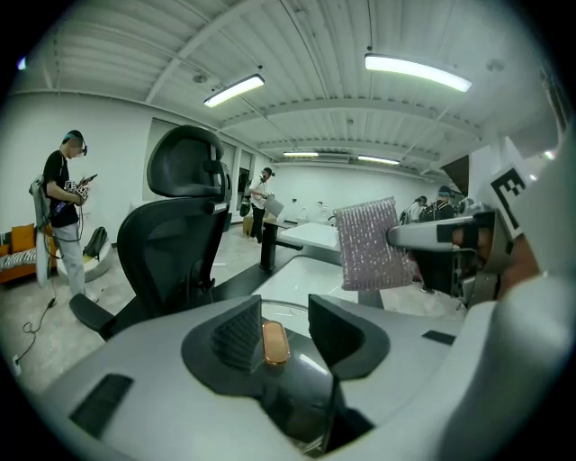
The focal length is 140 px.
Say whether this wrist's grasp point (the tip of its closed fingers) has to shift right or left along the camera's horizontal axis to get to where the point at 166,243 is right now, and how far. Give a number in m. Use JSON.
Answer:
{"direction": "left", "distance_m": 0.281}

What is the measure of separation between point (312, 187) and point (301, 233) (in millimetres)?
3565

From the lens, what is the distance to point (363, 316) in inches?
2.46

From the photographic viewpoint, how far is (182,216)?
0.243 metres

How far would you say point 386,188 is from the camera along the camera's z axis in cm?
402.5

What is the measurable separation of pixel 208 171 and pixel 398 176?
18.536 feet

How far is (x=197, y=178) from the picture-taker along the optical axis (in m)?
0.307

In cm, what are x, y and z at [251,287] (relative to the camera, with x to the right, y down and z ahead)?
(-10.7, 17.9, 39.2)

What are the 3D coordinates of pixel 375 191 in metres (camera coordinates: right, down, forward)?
(3.142, -1.346, 4.186)

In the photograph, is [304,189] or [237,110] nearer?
[237,110]

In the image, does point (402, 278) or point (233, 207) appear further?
point (233, 207)

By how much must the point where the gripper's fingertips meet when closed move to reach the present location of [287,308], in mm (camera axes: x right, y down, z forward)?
(-5, 148, 207)

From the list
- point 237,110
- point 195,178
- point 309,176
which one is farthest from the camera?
point 309,176

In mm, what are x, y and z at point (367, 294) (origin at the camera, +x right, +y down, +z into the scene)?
(277, 223, 397)

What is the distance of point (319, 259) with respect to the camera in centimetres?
67.3

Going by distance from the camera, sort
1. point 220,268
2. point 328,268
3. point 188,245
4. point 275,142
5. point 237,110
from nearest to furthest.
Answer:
point 188,245 < point 328,268 < point 220,268 < point 237,110 < point 275,142

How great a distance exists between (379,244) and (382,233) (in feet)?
0.048

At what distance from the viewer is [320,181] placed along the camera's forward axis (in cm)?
485.6

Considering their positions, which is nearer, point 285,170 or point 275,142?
point 275,142

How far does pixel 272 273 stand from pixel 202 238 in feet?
1.020

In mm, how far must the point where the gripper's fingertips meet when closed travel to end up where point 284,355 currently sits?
121

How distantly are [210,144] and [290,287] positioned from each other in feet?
1.727

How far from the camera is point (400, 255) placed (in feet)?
0.461

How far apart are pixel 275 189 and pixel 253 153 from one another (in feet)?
5.362

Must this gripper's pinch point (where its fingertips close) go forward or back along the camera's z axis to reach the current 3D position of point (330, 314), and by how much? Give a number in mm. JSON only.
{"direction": "back", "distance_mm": 31}

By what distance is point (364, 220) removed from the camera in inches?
6.73

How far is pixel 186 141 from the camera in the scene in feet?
0.813
